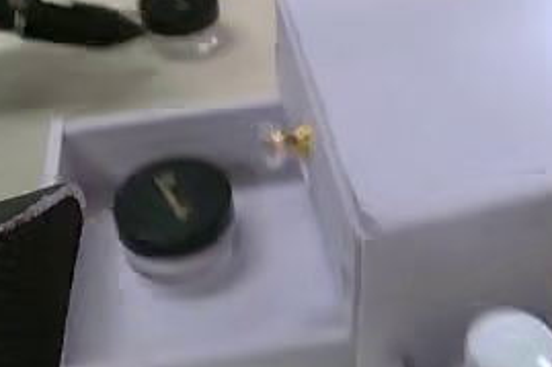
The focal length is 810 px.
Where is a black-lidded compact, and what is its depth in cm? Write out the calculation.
Pixel: (175, 222)
Edge pixels: (166, 161), (183, 279)
Size in pixels = √((183 − 166)² + (279 − 161)²) = 119 px
Actual size ≈ 5.4 cm
Distance from the camera = focal length × actual size / size in pixels = 810 × 5.4 / 119 = 36.8 cm
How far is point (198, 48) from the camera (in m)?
0.518
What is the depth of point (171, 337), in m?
0.330
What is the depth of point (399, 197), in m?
0.241
